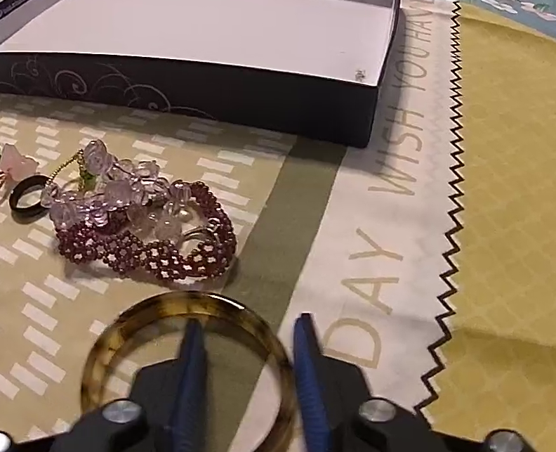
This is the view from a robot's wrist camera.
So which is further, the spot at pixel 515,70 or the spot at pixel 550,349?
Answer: The spot at pixel 515,70.
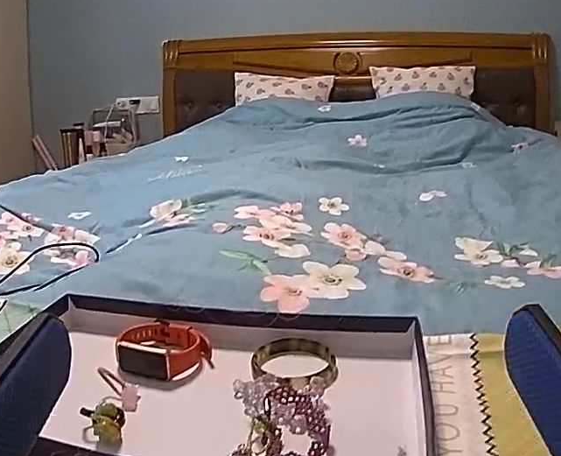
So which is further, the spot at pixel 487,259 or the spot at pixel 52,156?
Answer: The spot at pixel 52,156.
